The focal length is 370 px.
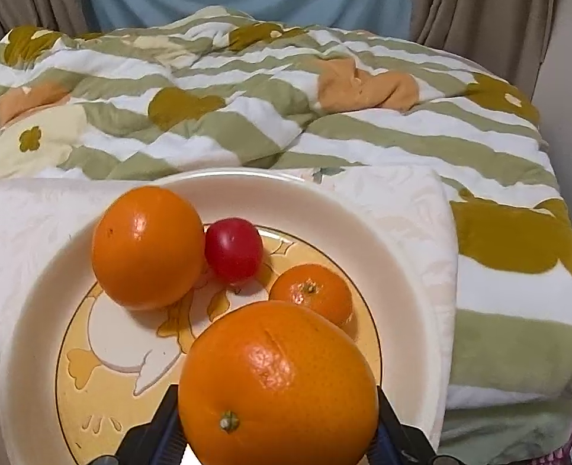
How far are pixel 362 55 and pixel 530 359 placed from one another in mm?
788

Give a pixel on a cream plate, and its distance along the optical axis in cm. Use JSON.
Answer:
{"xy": [35, 325], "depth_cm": 14.8}

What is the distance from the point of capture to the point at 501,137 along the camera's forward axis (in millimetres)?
591

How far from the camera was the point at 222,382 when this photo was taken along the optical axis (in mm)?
81

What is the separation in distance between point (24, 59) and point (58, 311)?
1097 mm

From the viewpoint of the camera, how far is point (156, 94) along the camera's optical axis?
2.102ft

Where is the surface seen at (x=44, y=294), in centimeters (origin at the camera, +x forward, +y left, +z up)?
(15.8, 12.6, -2.7)

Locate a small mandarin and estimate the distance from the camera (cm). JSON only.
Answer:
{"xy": [312, 294], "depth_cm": 14.5}

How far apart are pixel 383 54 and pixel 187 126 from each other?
23.75 inches

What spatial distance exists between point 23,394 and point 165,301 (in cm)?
8.4

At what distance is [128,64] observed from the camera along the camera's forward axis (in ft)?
2.562

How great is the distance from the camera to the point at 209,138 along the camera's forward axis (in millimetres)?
500

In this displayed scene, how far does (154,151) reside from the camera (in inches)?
19.65

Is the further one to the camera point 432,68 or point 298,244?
point 432,68

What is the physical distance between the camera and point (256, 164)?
21.41 inches

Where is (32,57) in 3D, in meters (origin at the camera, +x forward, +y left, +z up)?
(0.796, 0.723, 0.566)

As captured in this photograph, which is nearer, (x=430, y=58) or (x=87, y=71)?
(x=87, y=71)

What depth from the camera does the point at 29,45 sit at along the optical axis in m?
0.807

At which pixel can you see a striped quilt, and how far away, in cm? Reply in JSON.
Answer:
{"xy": [272, 94], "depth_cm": 60.1}

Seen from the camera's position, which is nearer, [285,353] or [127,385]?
[285,353]
